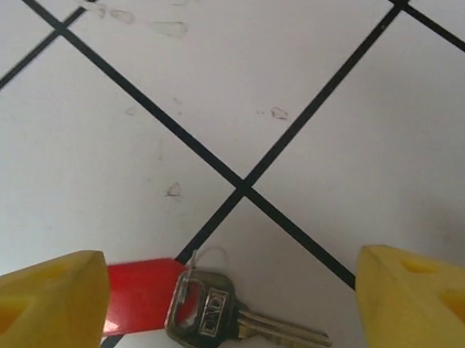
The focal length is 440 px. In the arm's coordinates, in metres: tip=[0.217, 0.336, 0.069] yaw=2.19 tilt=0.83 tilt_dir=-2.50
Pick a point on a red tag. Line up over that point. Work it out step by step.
Red tag: pixel (141, 285)
Where the gripper would land: (234, 273)
Gap right in the image ≈ -0.032 m
Gap up in the image ≈ -0.003 m
Image right, in the arm's axes = (cos(yaw), sin(yaw)) = (cos(2.19), sin(2.19)) = (-0.580, 0.814)
Image up, in the arm's axes = (-sin(yaw), cos(yaw)) = (-0.814, -0.580)
Move = gap right × image right + gap up × image up = -0.032 × (-0.580, 0.814) + (-0.003) × (-0.814, -0.580) = (0.021, -0.024) m
Target = tip + move = (0.217, 0.336) + (0.021, -0.024) = (0.238, 0.312) m
Length of the move = √(0.021² + (-0.024)²) = 0.032 m
Lined up before the move (within 0.02 m)? 0.032 ≥ 0.02, so no
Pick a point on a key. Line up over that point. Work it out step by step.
Key: pixel (223, 318)
Where the gripper would land: (234, 273)
Gap right in the image ≈ -0.004 m
Gap up in the image ≈ -0.014 m
Image right, in the arm's axes = (cos(yaw), sin(yaw)) = (cos(2.19), sin(2.19)) = (-0.580, 0.814)
Image up, in the arm's axes = (-sin(yaw), cos(yaw)) = (-0.814, -0.580)
Move = gap right × image right + gap up × image up = -0.004 × (-0.580, 0.814) + (-0.014) × (-0.814, -0.580) = (0.014, 0.005) m
Target = tip + move = (0.217, 0.336) + (0.014, 0.005) = (0.231, 0.341) m
Length of the move = √(0.014² + 0.005²) = 0.015 m
Lined up before the move (within 0.02 m)? 0.015 < 0.02, so yes
